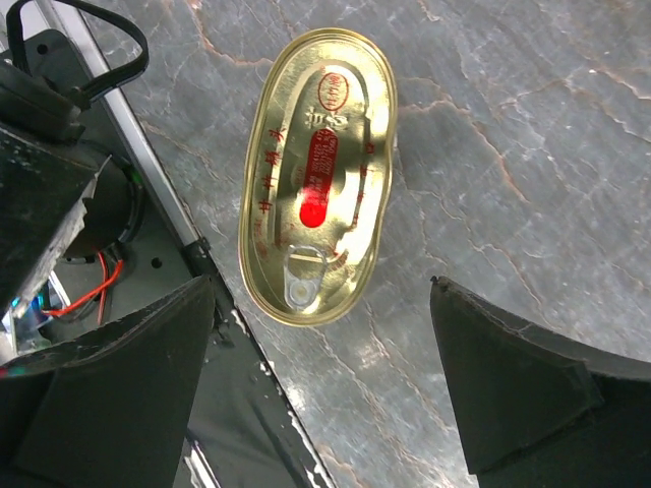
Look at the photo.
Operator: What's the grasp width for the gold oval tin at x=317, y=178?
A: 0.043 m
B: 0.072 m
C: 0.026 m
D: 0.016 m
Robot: B
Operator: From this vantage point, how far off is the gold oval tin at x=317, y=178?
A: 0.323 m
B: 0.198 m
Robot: B
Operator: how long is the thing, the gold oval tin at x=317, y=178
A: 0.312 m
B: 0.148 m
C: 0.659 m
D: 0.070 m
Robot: B
